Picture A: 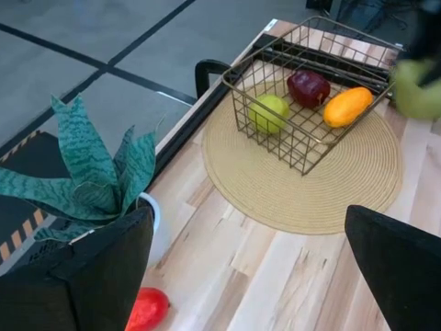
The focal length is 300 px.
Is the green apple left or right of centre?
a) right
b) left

a

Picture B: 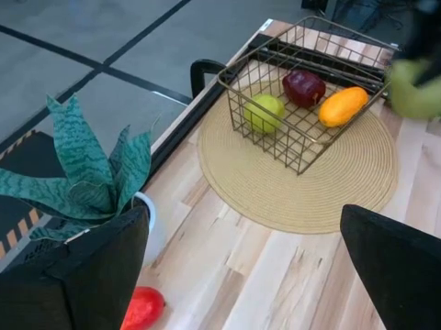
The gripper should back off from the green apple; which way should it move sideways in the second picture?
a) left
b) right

a

